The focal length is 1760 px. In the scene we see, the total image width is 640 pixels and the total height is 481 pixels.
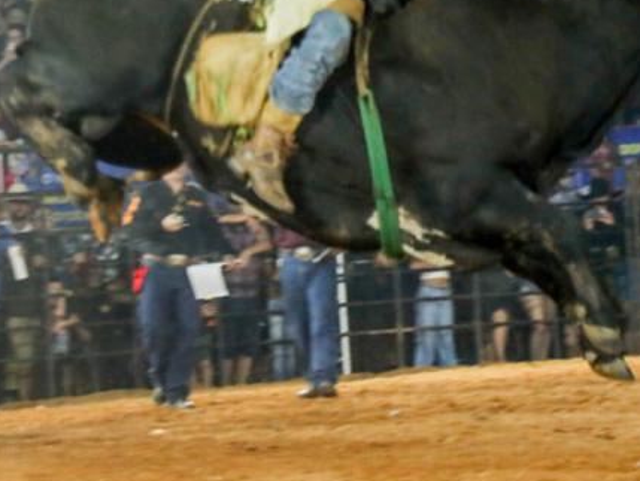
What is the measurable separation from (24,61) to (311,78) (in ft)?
4.24

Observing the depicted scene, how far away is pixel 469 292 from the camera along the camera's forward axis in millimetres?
15935

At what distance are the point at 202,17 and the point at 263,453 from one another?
363cm

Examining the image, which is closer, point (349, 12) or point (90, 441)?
point (349, 12)

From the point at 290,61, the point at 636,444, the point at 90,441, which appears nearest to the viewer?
the point at 290,61

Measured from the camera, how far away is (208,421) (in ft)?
40.4

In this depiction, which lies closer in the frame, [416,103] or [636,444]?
[416,103]

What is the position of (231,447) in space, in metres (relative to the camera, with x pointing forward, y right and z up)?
(10.75, -0.54, -1.25)

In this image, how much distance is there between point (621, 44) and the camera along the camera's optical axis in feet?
25.1

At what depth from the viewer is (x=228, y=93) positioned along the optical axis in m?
7.25

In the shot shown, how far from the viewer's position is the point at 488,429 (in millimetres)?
10788

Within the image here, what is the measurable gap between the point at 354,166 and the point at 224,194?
0.65m

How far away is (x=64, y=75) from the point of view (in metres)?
7.43

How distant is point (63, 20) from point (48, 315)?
7200 mm

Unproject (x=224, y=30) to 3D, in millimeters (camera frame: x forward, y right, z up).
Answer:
(7428, -405, 888)

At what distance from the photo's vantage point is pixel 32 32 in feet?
24.8

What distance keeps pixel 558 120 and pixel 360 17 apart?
98cm

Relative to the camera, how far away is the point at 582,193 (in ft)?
51.4

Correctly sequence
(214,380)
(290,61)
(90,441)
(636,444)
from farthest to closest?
(214,380) → (90,441) → (636,444) → (290,61)

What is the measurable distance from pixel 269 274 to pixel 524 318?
2465 mm

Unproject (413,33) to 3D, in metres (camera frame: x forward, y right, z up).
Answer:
(7.35, 0.39, 0.87)

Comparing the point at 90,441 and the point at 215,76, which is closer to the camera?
the point at 215,76

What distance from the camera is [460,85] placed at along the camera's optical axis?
727cm
